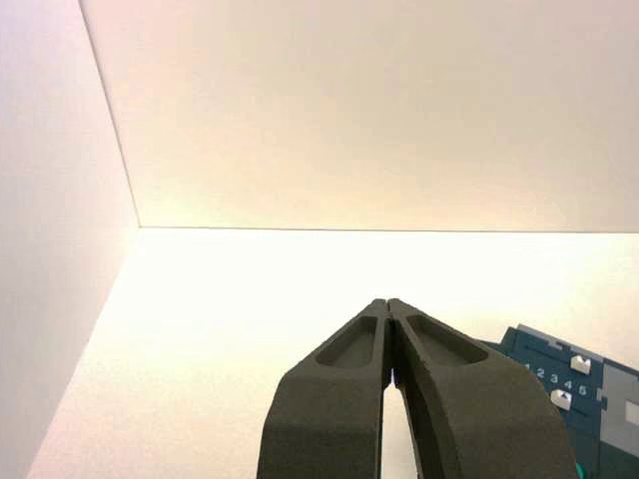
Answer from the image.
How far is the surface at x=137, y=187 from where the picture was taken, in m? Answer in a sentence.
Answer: In this image, the depth of the surface at x=137, y=187 is roughly 0.687 m.
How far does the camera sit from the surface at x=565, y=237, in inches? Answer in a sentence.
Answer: The surface at x=565, y=237 sits 29.6 in from the camera.
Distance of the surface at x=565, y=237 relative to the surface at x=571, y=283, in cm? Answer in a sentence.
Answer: The 3D distance between the surface at x=571, y=283 and the surface at x=565, y=237 comes to 12.4 cm.
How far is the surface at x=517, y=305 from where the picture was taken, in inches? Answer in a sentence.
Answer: From the lens, the surface at x=517, y=305 is about 24.7 in away.
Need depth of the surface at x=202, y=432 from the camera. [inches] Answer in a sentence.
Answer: From the lens, the surface at x=202, y=432 is about 19.1 in away.
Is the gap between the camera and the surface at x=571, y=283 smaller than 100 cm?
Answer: Yes
